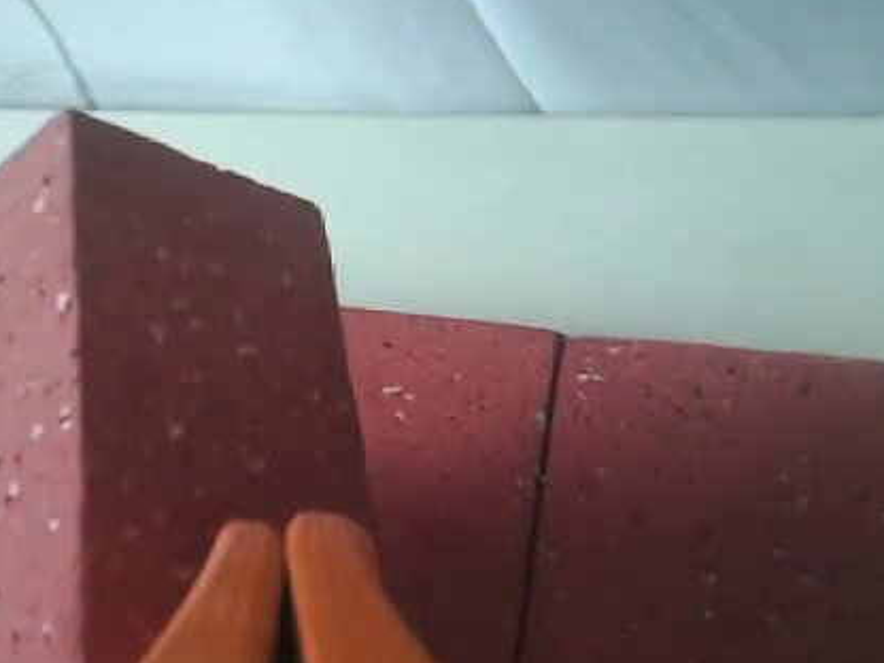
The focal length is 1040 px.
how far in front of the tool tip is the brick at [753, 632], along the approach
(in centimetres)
about 9.5 cm
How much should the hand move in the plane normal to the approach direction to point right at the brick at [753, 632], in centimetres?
right by 10.4 cm, down by 7.6 cm
